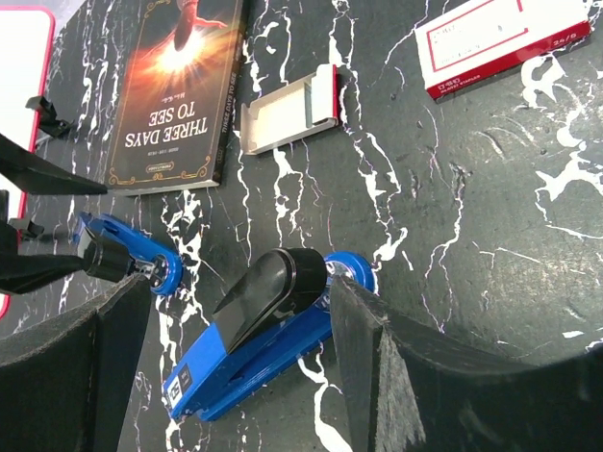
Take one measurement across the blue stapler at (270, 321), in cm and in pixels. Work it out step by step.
Actual size ≈ 14.3 cm
Endpoints: (177, 418), (337, 252)
Size in pixels = sqrt((337 - 177)^2 + (418 - 252)^2) = 231 px
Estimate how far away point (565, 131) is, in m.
0.18
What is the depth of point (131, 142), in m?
0.40
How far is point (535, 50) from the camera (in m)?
0.19
